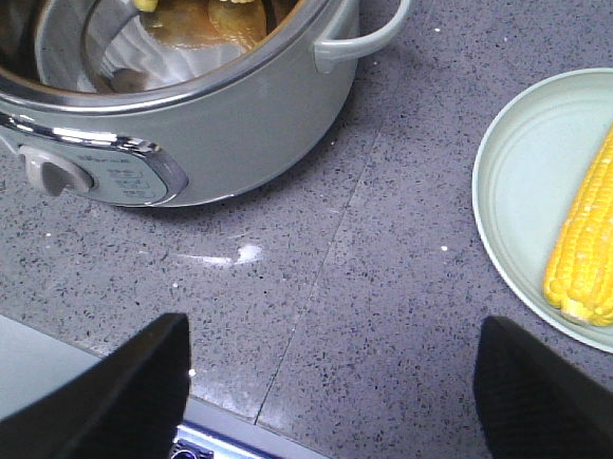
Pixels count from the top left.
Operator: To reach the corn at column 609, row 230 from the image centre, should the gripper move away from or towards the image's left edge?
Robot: away from
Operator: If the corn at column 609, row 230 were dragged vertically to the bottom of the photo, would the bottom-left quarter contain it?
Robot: no
